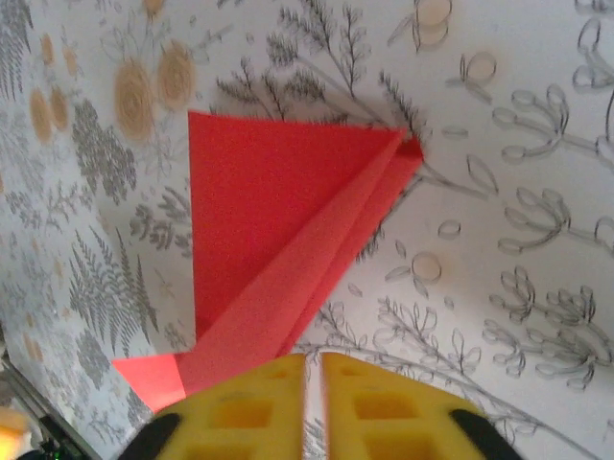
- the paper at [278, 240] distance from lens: 14.1 cm
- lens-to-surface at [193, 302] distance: 19.8 cm
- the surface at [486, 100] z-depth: 9.2 cm
